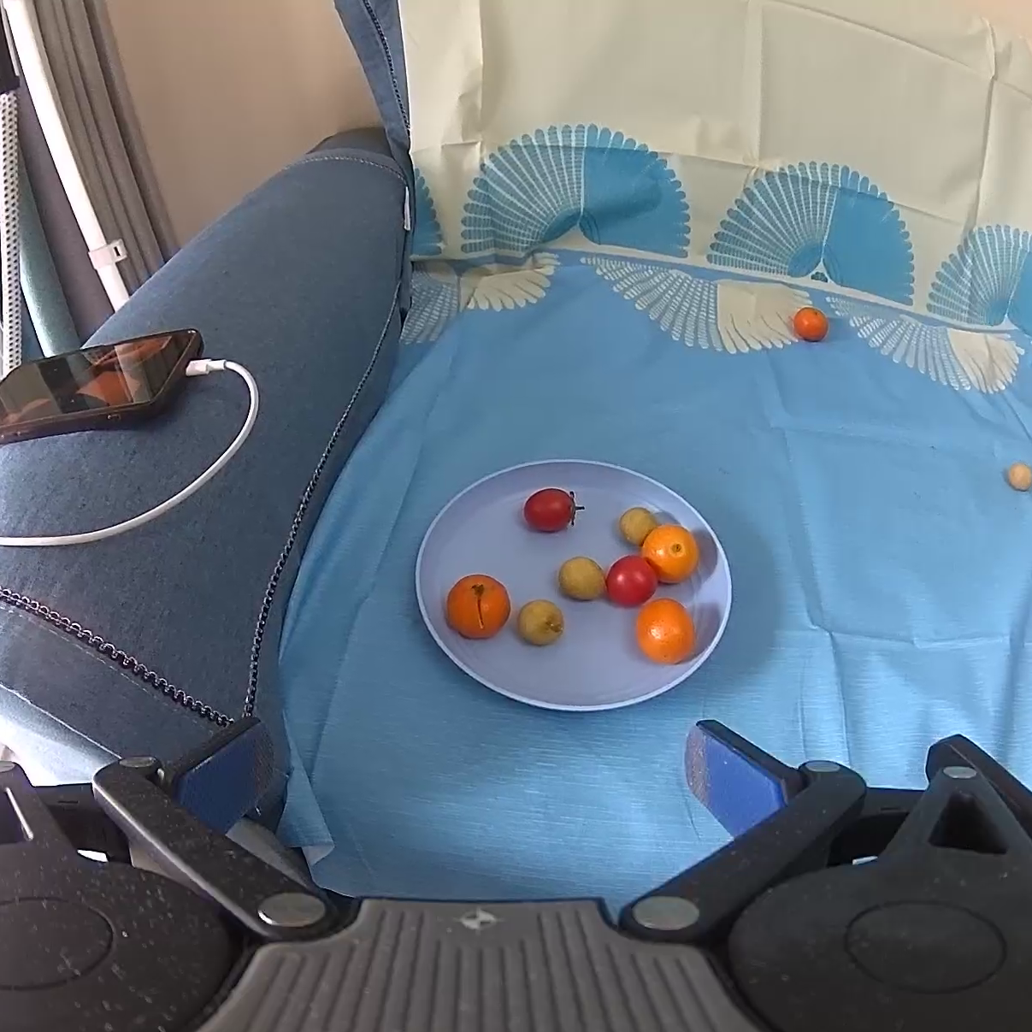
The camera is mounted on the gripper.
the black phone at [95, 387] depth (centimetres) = 29
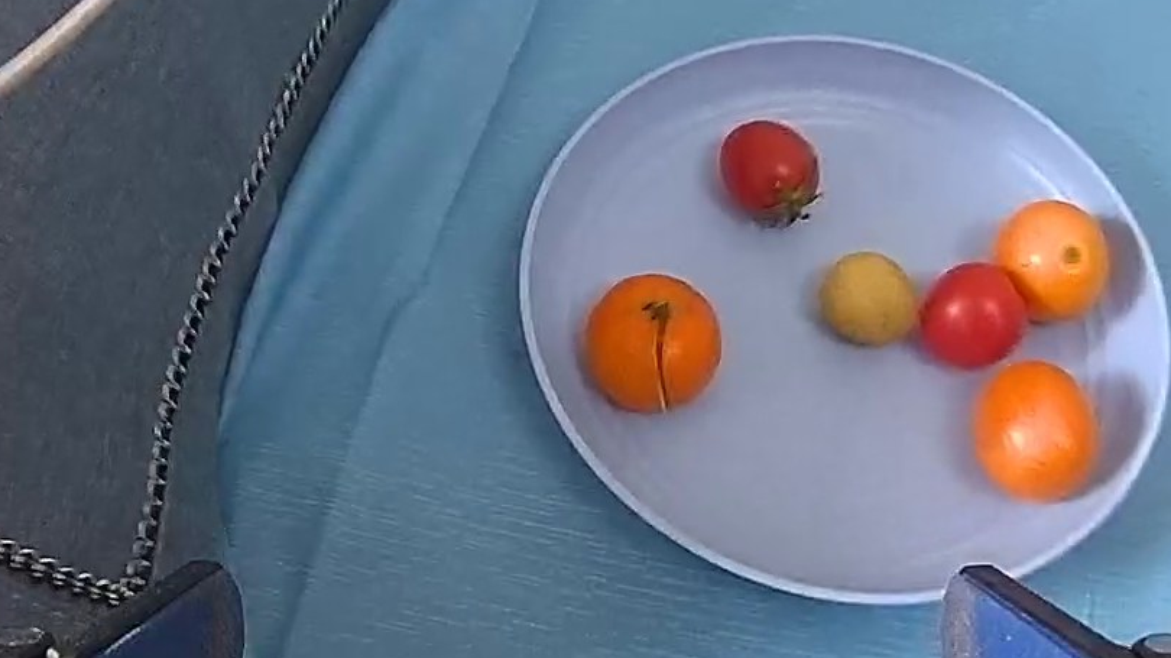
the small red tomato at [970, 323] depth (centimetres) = 29
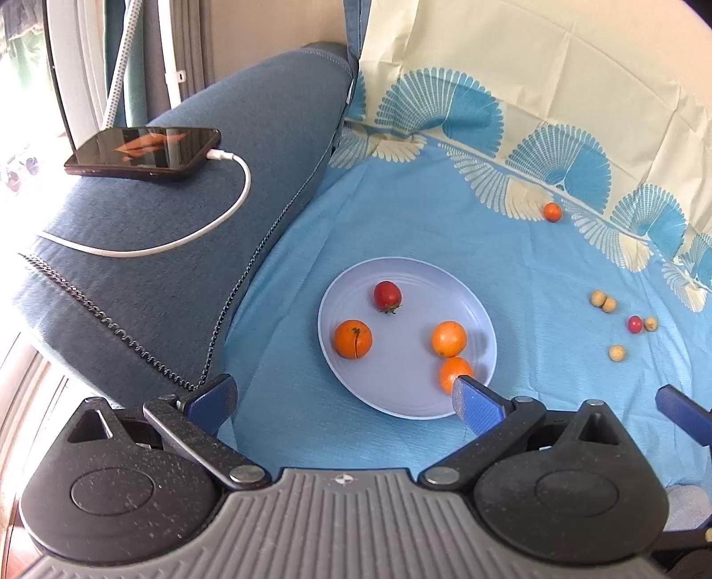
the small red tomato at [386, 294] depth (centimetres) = 35
